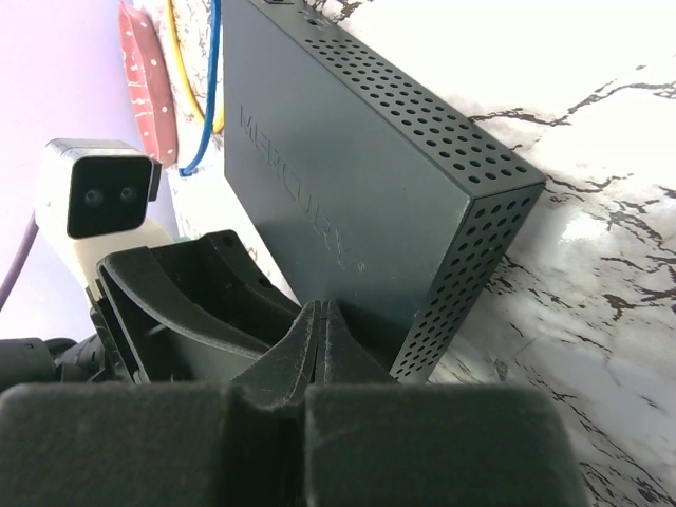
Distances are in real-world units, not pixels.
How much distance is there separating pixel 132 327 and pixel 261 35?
127mm

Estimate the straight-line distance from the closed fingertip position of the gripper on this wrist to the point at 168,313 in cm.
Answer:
6.4

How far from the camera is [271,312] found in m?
0.199

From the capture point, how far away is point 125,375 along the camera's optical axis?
19.0 centimetres

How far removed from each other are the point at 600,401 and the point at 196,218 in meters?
0.472

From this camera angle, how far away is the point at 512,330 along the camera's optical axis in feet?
0.374

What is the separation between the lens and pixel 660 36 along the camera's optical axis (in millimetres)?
70

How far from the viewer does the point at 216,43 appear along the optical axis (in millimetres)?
259

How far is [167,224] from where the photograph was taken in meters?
0.680

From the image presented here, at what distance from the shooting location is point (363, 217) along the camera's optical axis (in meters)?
0.119

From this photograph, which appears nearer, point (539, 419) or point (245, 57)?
point (539, 419)

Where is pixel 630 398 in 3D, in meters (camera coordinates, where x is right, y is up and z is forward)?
(0.063, -0.031, 0.090)

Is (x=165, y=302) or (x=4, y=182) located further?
(x=4, y=182)

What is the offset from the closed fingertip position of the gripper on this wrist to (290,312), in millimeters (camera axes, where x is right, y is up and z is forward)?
(-18, -7, 48)

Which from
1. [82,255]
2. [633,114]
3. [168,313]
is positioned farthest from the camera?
[82,255]

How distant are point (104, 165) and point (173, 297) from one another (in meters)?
0.075

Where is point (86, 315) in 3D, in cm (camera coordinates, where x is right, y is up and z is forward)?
(-42.2, -9.8, 68.0)

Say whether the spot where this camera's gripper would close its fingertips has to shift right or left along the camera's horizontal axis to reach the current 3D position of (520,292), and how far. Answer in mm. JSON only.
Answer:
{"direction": "right", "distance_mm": 53}

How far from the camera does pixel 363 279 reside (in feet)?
0.416

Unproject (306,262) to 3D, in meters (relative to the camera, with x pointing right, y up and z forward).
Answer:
(-0.013, -0.003, 0.163)

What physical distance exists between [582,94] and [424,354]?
8.3cm

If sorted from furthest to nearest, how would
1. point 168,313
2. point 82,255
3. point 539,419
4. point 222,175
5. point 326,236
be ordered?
point 222,175 → point 82,255 → point 168,313 → point 326,236 → point 539,419

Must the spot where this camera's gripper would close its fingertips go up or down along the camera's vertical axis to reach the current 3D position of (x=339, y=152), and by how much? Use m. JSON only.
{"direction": "up", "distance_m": 0.050}

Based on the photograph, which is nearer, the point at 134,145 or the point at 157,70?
the point at 157,70

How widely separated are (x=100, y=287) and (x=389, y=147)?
15.3 centimetres

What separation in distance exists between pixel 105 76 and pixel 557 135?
2.116ft

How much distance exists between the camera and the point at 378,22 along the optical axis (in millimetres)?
132
